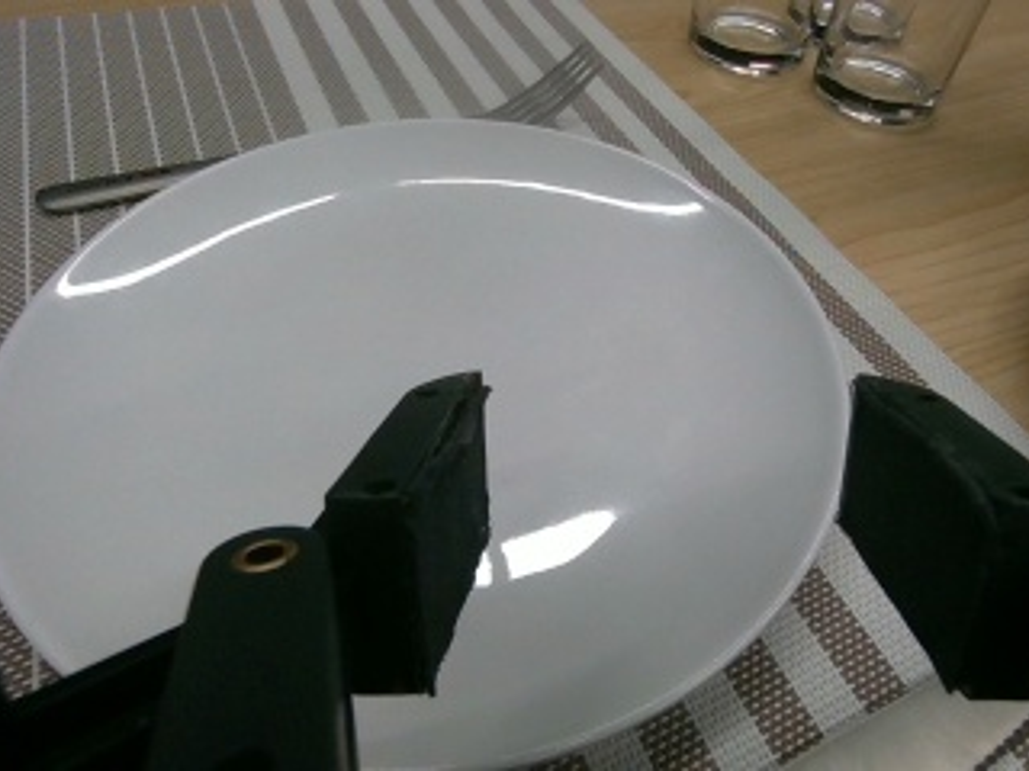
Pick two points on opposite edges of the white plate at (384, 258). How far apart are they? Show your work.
Physical size ≈ 19.1 cm
Opposite edges: (27, 313), (811, 554)
Size in pixels = sqrt((811 - 27)^2 + (554 - 313)^2) = 820 px
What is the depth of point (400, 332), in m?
0.193
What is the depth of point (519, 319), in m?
0.201
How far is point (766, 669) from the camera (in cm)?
14.8
